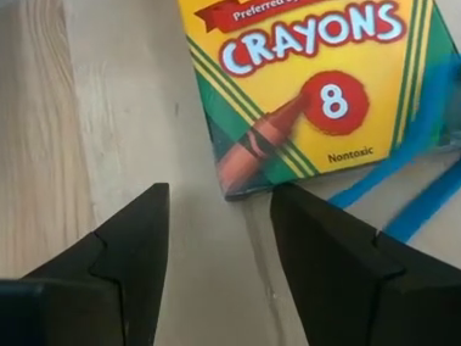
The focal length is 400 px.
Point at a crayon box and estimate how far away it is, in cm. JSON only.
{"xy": [315, 29], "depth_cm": 11.3}
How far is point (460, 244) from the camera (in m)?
0.10
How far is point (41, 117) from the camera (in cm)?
13.5
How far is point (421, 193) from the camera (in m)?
0.11
